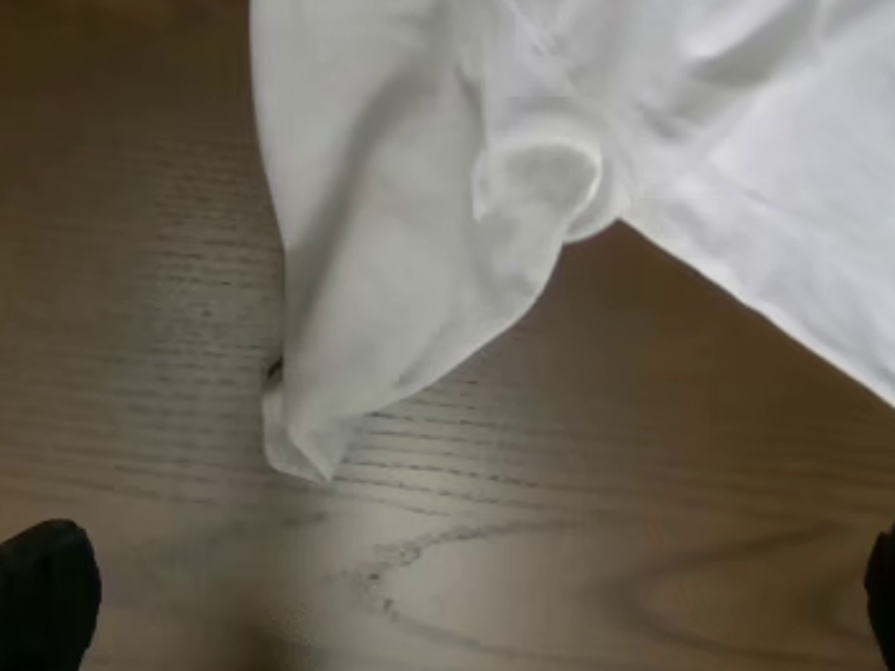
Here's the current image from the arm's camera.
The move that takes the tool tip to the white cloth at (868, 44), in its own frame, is 13.4 cm right, 1.7 cm up and 22.5 cm forward.
